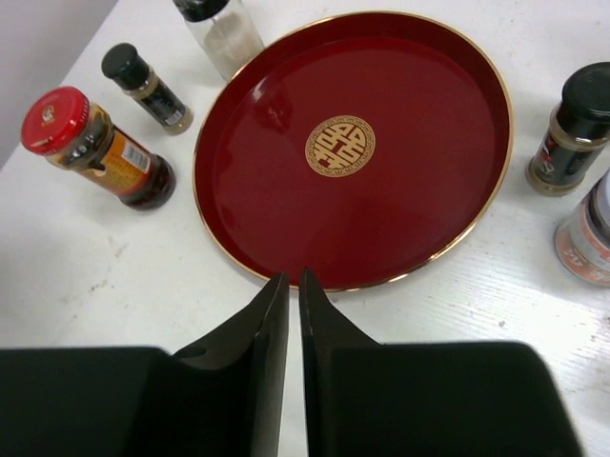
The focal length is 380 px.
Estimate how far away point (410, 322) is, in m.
0.298
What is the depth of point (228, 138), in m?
0.418
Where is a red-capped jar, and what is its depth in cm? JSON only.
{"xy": [67, 129], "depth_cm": 29.9}
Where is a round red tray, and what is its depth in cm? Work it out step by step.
Position in the image: (353, 152)
Edges: (206, 225), (500, 78)
Apparent size = √((500 − 206)² + (225 − 78)²) = 329 px
Physical size ≈ 29.5 cm
Depth = focal length × physical size ÷ apparent size = 380 × 29.5 ÷ 329 = 34.1 cm
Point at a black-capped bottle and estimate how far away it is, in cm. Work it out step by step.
Position in the image: (124, 66)
Edges: (136, 101), (159, 78)
Apparent size = √((159 − 136)² + (101 − 78)²) = 33 px
Physical size ≈ 3.4 cm
Depth = focal length × physical size ÷ apparent size = 380 × 3.4 ÷ 33 = 39.2 cm
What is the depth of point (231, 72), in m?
0.436
